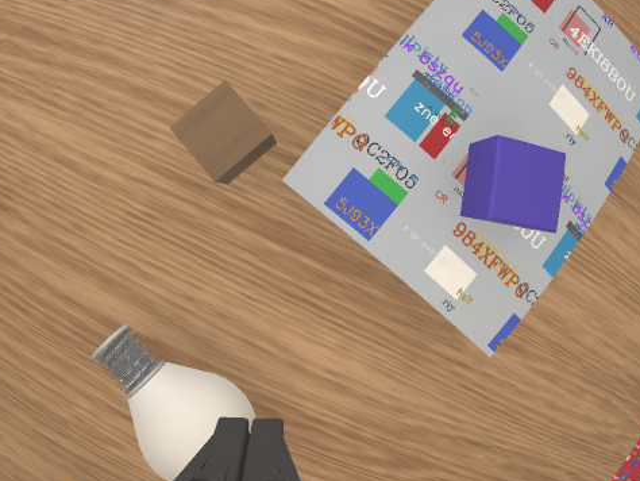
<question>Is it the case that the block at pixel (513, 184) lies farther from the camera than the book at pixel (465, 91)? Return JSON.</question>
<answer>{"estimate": false}</answer>
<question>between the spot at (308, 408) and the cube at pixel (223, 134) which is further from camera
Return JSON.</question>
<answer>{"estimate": "spot at (308, 408)"}</answer>
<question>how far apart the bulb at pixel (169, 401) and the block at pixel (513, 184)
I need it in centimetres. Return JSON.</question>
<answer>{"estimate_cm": 16.0}</answer>
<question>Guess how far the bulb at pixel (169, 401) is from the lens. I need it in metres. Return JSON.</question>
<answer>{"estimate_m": 0.162}</answer>
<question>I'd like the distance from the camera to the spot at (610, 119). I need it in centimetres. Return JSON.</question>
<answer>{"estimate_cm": 17.2}</answer>
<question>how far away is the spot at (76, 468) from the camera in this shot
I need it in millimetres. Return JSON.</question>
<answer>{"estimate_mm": 212}</answer>
